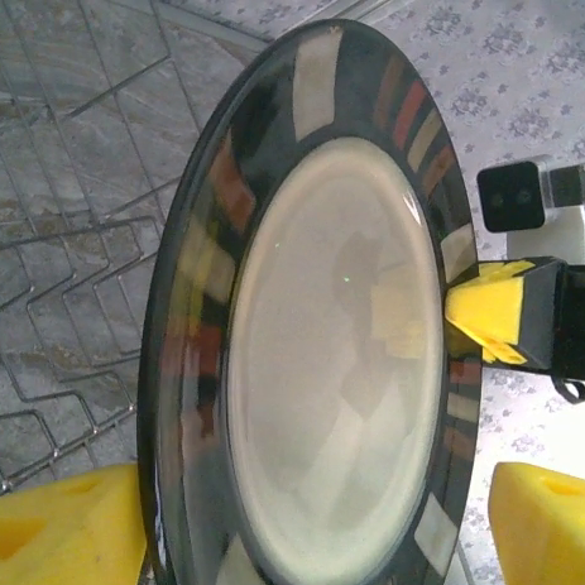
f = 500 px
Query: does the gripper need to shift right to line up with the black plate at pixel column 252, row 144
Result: no
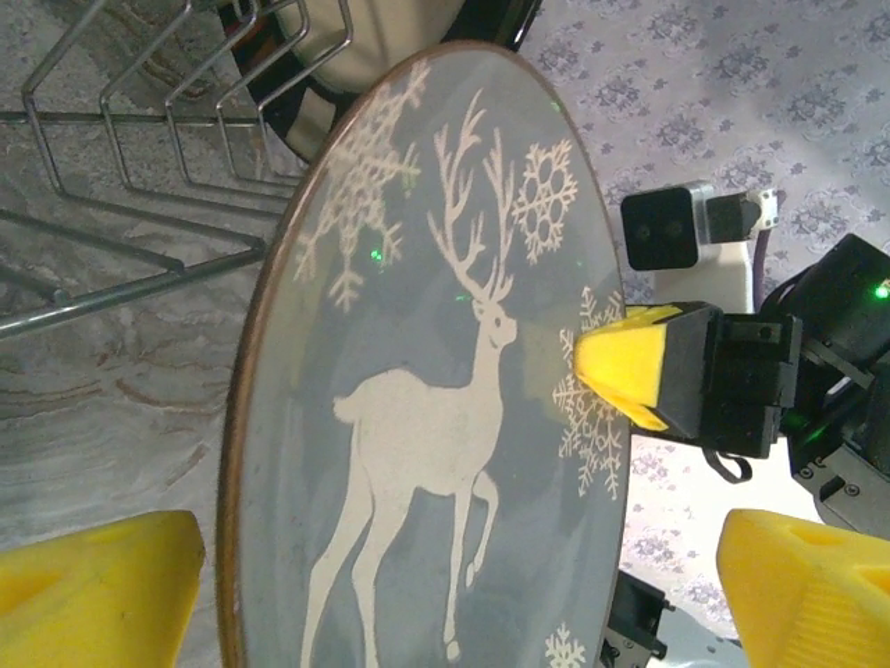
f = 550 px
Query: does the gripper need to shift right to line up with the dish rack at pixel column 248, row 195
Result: no
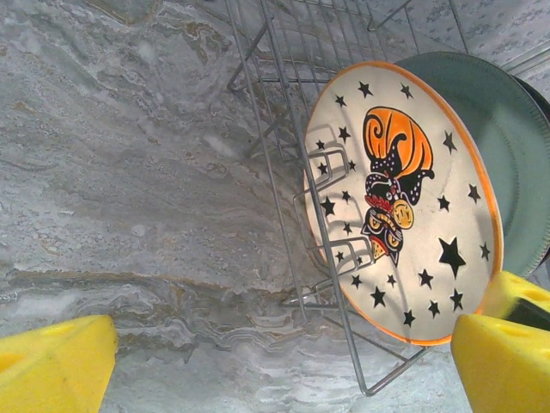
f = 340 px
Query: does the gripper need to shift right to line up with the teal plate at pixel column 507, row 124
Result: yes
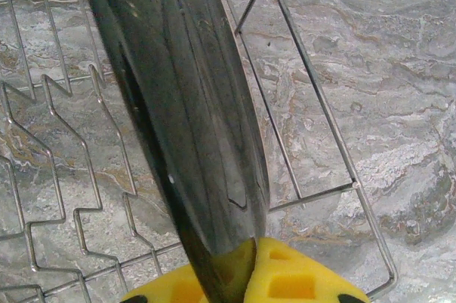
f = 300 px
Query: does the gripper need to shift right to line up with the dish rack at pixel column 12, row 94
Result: no
